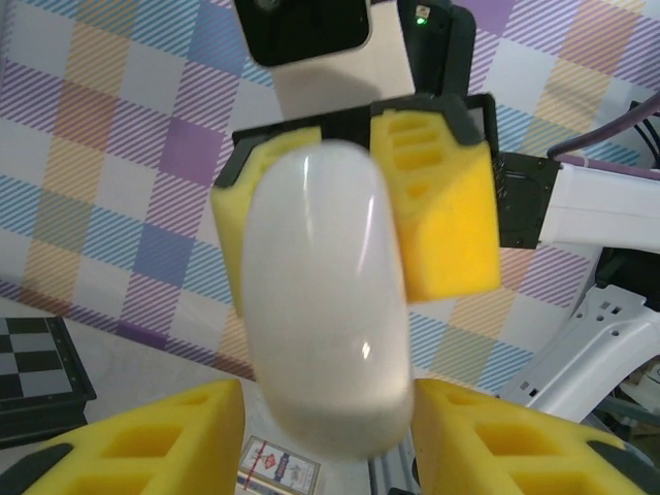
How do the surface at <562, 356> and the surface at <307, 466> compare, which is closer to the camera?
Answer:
The surface at <562, 356>
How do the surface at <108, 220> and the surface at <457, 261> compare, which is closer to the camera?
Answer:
The surface at <457, 261>
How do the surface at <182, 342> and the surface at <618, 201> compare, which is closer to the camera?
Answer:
The surface at <618, 201>
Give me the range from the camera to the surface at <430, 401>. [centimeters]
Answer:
Around 8.0cm
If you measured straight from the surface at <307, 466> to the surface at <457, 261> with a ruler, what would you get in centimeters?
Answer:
Around 45.1cm
